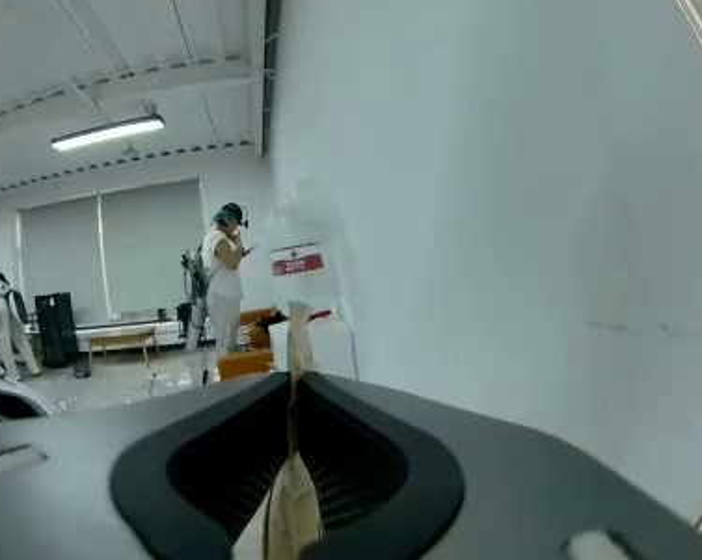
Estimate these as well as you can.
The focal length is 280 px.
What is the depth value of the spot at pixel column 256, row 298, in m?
3.452 meters
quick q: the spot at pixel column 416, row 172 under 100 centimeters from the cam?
yes
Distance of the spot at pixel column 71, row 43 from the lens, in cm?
91.6 centimeters
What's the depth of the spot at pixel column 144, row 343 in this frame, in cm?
325.1 centimeters
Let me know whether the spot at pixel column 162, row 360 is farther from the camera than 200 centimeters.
yes
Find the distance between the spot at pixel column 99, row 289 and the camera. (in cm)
326.4 centimeters
